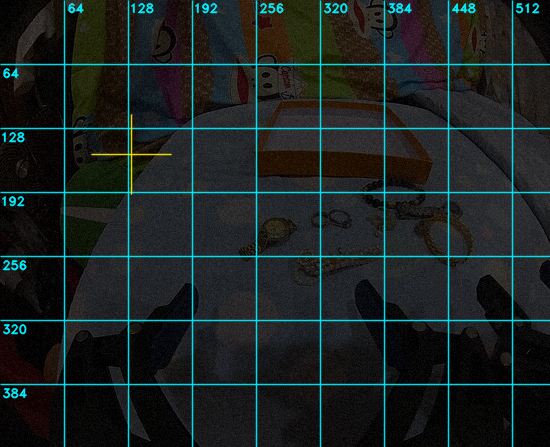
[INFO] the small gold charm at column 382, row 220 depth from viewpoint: 17.9 cm.
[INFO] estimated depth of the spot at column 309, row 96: 50.0 cm.
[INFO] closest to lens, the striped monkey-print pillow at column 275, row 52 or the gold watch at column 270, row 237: The gold watch.
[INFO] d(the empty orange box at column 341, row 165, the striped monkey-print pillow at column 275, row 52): 50.1 cm.
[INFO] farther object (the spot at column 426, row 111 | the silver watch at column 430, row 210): The spot at column 426, row 111.
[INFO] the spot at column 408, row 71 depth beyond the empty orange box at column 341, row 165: 22.7 cm.
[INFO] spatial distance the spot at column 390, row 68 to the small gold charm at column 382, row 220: 60.9 cm.
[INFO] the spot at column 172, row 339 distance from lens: 7.7 cm.
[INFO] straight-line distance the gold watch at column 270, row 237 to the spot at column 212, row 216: 7.5 cm.
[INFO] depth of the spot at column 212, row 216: 21.2 cm.
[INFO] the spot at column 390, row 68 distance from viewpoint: 45.0 cm.
